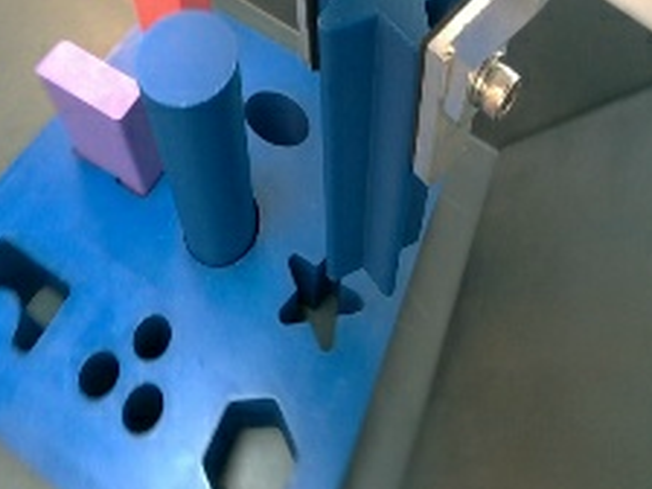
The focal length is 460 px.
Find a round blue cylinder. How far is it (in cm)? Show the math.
Location: (187, 62)
Endpoints: (159, 143), (243, 135)
Apparent span = √((243 - 159)² + (143 - 135)²) = 84 px
Real span ≈ 3.4 cm
Depth = focal length × real span / apparent span = 460 × 3.4 / 84 = 18.6 cm
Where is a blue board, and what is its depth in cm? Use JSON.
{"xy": [141, 443], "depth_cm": 20.9}
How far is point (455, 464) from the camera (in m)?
0.241
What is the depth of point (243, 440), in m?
0.257
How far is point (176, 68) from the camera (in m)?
0.176
